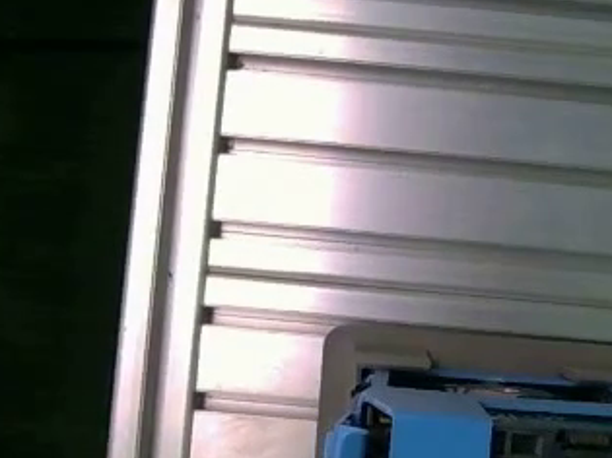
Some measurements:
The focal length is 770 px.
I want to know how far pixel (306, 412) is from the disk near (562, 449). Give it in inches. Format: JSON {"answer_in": 7.0}
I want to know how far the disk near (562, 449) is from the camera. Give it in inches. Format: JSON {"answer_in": 7.6}
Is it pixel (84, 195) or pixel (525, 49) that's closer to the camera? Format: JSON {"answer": "pixel (525, 49)"}
